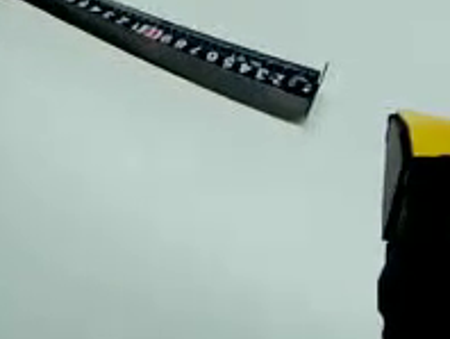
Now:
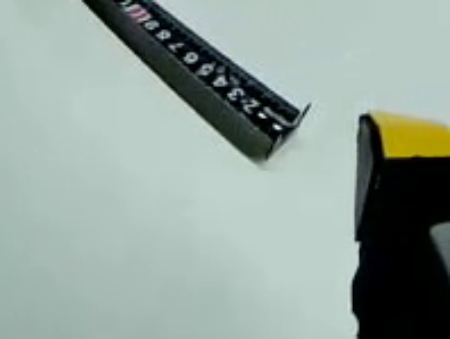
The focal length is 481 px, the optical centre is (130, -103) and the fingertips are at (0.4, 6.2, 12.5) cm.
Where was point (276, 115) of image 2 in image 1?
[303, 79]
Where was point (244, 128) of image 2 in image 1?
[277, 98]
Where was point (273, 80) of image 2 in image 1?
[286, 57]
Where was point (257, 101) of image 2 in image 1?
[282, 74]
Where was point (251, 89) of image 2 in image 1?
[273, 67]
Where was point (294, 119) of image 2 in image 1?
[316, 79]
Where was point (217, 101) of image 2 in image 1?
[247, 83]
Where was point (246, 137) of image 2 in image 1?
[281, 105]
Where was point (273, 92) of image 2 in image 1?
[293, 63]
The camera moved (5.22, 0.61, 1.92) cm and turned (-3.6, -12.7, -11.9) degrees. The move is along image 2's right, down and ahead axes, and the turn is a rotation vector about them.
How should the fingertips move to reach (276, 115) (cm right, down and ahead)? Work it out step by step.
Match in image 1: (303, 79)
Lens distortion: noticeable, but triangulation still works here
Without the rotation = (303, 79) rotated by (3.6, 12.7, 11.9) degrees = (385, 107)
Parallax in x = 385 − 276 = 109 px
Pixels from centre = 385 − 130 = 255 px
Depth = (focal length × move right − pixels from centre × move ahead) ÷ parallax = (481 × 5.22 − 255 × 1.92) ÷ 109 = (2510.82 − 489.6) ÷ 109 = 2021.22 ÷ 109 = 18.5 cm
Right of the camera ≈ 6.3 cm
Down from the camera ≈ 9.4 cm
Offset = (right, down, depth) − fingertips = (6.3, 9.4, 18.5) − (0.4, 6.2, 12.5) = (5.9, 3.2, 6.0) cm
Between the fingers? no
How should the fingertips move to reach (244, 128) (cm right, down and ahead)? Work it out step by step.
Match in image 1: (277, 98)
Lens distortion: noticeable, but triangulation still works here
Without the rotation = (277, 98) rotated by (3.6, 12.7, 11.9) degrees = (351, 118)
Parallax in x = 351 − 244 = 107 px
Pixels from centre = 351 − 130 = 221 px
Depth = (focal length × move right − pixels from centre × move ahead) ÷ parallax = (481 × 5.22 − 221 × 1.92) ÷ 107 = (2510.82 − 424.32) ÷ 107 = 2086.5 ÷ 107 = 19.5 cm
Right of the camera ≈ 5.1 cm
Down from the camera ≈ 10.4 cm
Offset = (right, down, depth) − fingertips = (5.1, 10.4, 19.5) − (0.4, 6.2, 12.5) = (4.7, 4.2, 7.0) cm
Between the fingers? no
